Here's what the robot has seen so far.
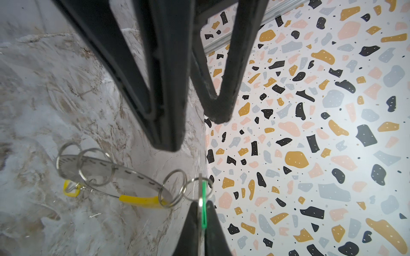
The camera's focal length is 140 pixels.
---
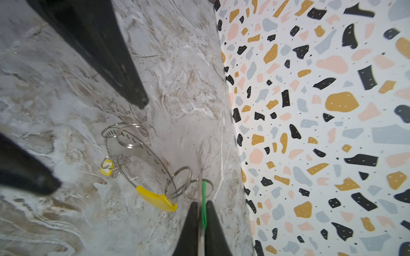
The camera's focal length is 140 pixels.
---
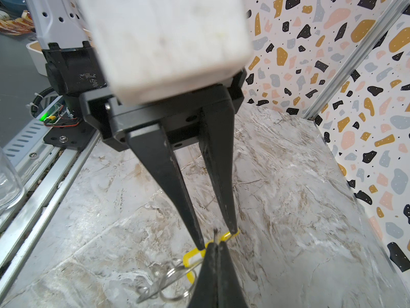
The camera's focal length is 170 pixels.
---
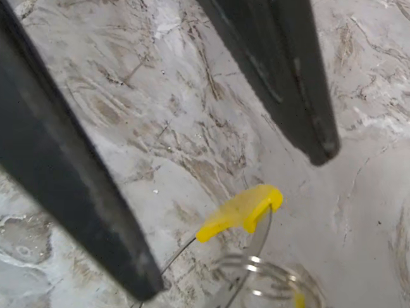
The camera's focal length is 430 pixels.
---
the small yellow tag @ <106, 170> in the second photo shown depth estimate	26.9cm
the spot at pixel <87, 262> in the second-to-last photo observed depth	26.9cm
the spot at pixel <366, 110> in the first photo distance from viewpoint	43.1cm
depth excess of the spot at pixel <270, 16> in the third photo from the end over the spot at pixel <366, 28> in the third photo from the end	15.2cm
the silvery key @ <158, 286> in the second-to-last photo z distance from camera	26.7cm
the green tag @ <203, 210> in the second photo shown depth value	8.4cm
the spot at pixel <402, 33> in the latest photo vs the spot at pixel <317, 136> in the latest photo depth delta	45.8cm
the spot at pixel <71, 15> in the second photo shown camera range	7.7cm
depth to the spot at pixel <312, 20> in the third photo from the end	43.3cm
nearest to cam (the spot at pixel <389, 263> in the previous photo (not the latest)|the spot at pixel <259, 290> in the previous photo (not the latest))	The spot at pixel <259, 290> in the previous photo (not the latest)
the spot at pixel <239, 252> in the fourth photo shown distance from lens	36.8cm
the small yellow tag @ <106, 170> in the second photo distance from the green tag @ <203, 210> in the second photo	25.9cm
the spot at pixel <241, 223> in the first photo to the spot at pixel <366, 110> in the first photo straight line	51.9cm
